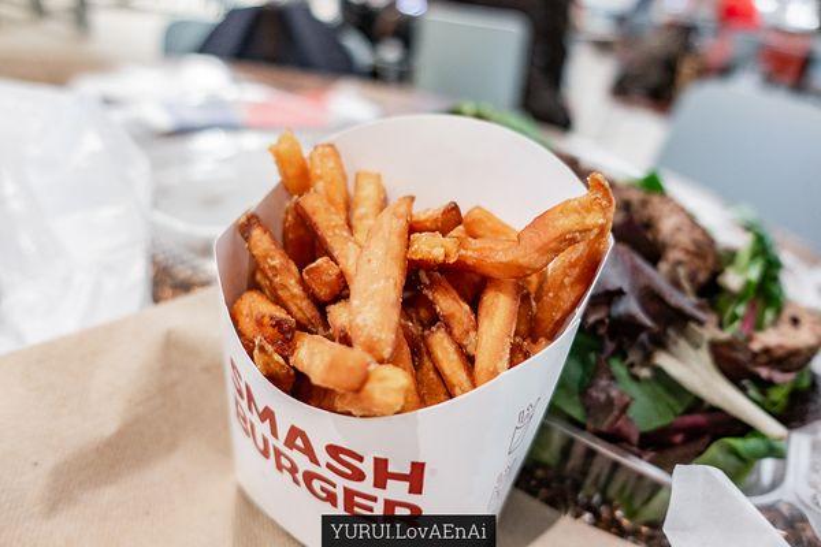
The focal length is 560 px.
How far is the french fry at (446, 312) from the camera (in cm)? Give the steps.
Edge pixels: (420, 271), (474, 350)
Real span ≈ 2.7 cm
Span in pixels = √((474 - 420)² + (350 - 271)²) = 96 px
Distance from the camera = focal length × real span / span in pixels = 560 × 2.7 / 96 = 15.8 cm
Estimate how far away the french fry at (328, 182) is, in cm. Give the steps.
Edge pixels: (333, 144), (344, 220)
Real span ≈ 2.6 cm
Span in pixels = √((344 - 333)² + (220 - 144)²) = 77 px
Distance from the camera = focal length × real span / span in pixels = 560 × 2.6 / 77 = 18.9 cm
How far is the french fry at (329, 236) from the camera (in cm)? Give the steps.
Edge pixels: (298, 197), (353, 280)
Real span ≈ 3.0 cm
Span in pixels = √((353 - 298)² + (280 - 197)²) = 100 px
Distance from the camera = focal length × real span / span in pixels = 560 × 3.0 / 100 = 16.8 cm
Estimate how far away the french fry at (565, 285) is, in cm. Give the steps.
Edge pixels: (608, 231), (533, 337)
Real span ≈ 3.9 cm
Span in pixels = √((608 - 533)² + (337 - 231)²) = 130 px
Distance from the camera = focal length × real span / span in pixels = 560 × 3.9 / 130 = 16.8 cm
